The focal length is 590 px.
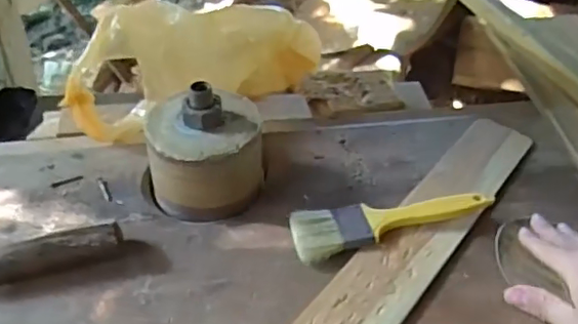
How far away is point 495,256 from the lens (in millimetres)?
500

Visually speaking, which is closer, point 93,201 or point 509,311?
point 509,311

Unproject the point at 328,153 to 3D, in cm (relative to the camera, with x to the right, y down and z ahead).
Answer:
(4.0, -0.9, 59.8)

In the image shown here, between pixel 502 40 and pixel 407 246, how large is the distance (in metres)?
0.393

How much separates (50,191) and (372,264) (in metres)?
0.301

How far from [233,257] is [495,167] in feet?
0.908

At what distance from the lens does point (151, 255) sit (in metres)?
0.495

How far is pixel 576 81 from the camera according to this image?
2.163ft

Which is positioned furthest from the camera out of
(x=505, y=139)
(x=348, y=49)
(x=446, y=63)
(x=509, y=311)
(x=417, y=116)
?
(x=446, y=63)

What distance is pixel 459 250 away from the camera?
504 mm

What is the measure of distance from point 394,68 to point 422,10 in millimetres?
229

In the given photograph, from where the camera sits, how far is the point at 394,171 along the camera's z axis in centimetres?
58.1

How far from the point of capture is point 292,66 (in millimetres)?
679

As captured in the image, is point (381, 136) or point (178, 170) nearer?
point (178, 170)

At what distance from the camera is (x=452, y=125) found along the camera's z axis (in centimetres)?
64.9

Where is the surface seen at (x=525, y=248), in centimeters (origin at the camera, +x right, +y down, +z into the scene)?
(19.9, 7.3, 49.8)

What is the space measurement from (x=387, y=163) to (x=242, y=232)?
0.168m

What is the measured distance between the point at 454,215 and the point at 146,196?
28.0cm

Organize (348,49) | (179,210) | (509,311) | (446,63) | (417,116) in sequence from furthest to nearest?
1. (446,63)
2. (348,49)
3. (417,116)
4. (179,210)
5. (509,311)

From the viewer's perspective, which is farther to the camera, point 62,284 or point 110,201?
point 110,201

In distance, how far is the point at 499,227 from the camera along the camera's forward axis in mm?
520

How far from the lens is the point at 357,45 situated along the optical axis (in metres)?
1.780

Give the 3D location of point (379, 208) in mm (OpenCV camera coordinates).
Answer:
(81, 42, 527)
